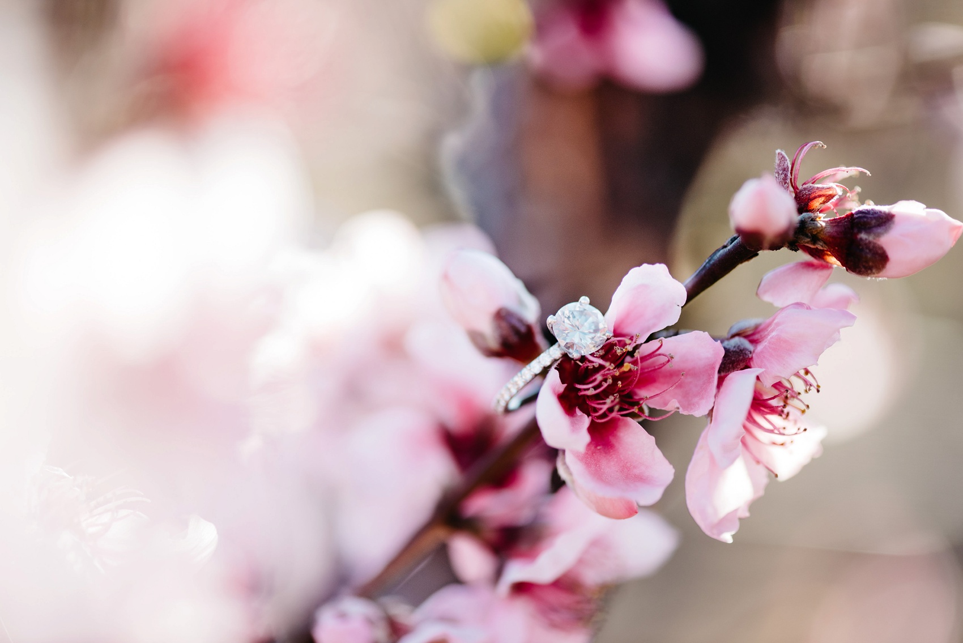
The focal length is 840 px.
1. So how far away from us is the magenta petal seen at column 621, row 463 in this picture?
0.100 m
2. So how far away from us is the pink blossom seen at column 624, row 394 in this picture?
0.107 m
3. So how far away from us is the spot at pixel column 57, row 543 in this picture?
0.107 m
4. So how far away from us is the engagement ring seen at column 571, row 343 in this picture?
0.099 m
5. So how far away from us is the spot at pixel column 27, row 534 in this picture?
0.106 m
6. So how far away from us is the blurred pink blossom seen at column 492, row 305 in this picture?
0.110 m
